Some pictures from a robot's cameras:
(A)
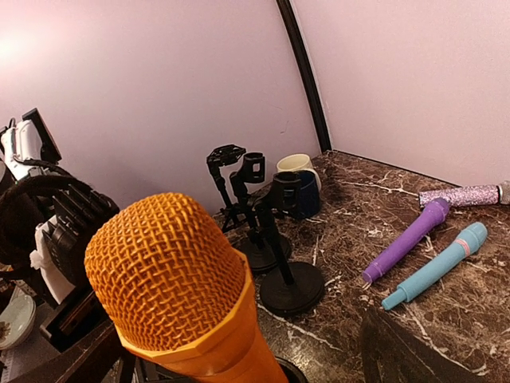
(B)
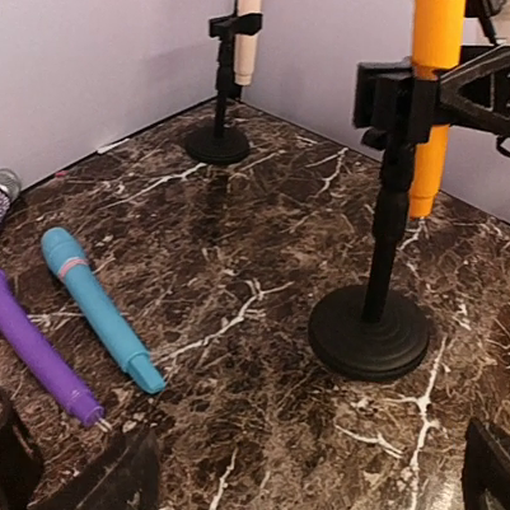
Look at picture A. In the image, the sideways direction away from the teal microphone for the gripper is left.
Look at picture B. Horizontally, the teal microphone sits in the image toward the left.
